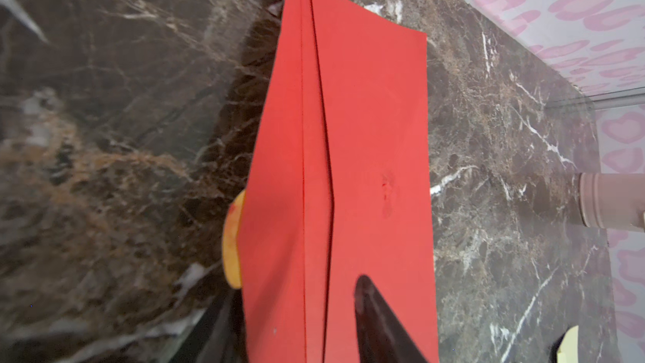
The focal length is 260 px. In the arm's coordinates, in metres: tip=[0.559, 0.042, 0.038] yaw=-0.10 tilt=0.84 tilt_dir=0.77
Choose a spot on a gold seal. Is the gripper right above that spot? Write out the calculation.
Gold seal: pixel (231, 241)
Going straight down, the gripper lands at: (279, 278)
Gap right in the image ≈ -0.021 m
Gap up in the image ≈ 0.016 m
Image right, in the arm's axes = (cos(yaw), sin(yaw)) = (cos(-0.10), sin(-0.10)) = (0.995, -0.100)
Image up, in the arm's axes = (-sin(yaw), cos(yaw)) = (0.100, 0.995)
Move = gap right × image right + gap up × image up = -0.021 × (0.995, -0.100) + 0.016 × (0.100, 0.995) = (-0.019, 0.018) m
Goal = tip + move = (0.559, 0.042) + (-0.019, 0.018) = (0.540, 0.060) m
Length of the move = √((-0.019)² + 0.018²) = 0.026 m
Lined up (within 0.02 m)? 0.026 ≥ 0.02, so no
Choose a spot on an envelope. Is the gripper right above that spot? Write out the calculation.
Envelope: pixel (370, 114)
Going straight down, the gripper lands at: (279, 278)
Gap right in the image ≈ 0.057 m
Gap up in the image ≈ 0.072 m
Image right, in the arm's axes = (cos(yaw), sin(yaw)) = (cos(-0.10), sin(-0.10)) = (0.995, -0.100)
Image up, in the arm's axes = (-sin(yaw), cos(yaw)) = (0.100, 0.995)
Move = gap right × image right + gap up × image up = 0.057 × (0.995, -0.100) + 0.072 × (0.100, 0.995) = (0.064, 0.066) m
Goal = tip + move = (0.559, 0.042) + (0.064, 0.066) = (0.623, 0.108) m
Length of the move = √(0.064² + 0.066²) = 0.092 m
Lined up (within 0.02 m)? 0.092 ≥ 0.02, so no
